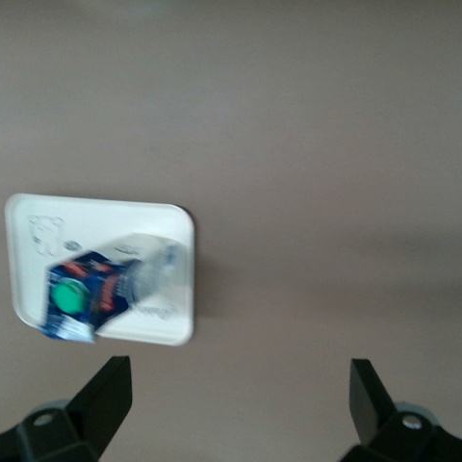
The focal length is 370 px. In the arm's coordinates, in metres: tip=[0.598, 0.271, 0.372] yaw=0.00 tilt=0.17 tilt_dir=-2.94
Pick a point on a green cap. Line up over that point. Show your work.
Green cap: at (68, 294)
Spot straight below the gripper: (303, 234)
Gap right in the image ≈ -0.226 m
Gap up in the image ≈ -0.033 m
Image right, in the arm's axes = (cos(yaw), sin(yaw)) = (cos(0.00), sin(0.00)) = (1.000, 0.000)
Image up, in the arm's axes = (-sin(yaw), cos(yaw)) = (0.000, 1.000)
Move = gap right × image right + gap up × image up = -0.226 × (1.000, 0.000) + (-0.033) × (0.000, 1.000) = (-0.226, -0.033) m
Target = tip + move = (0.598, 0.271) + (-0.226, -0.033) = (0.372, 0.238) m
Length of the move = √((-0.226)² + (-0.033)²) = 0.228 m
Already lined up (within 0.02 m)? 0.228 ≥ 0.02, so no
